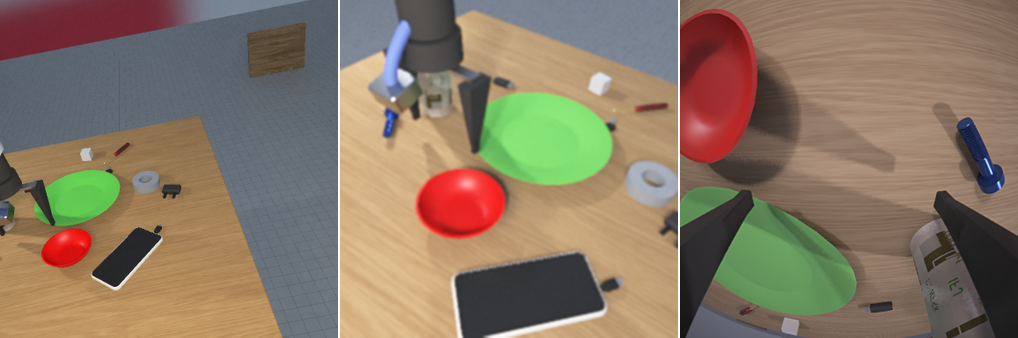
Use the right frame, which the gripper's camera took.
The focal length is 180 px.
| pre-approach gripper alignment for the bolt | Right: 9.2cm and up: 2.3cm |
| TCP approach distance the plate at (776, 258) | 3.0cm |
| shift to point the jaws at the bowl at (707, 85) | Left: 10.2cm and up: 7.1cm |
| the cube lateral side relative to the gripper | Left |
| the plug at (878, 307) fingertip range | 18.9cm |
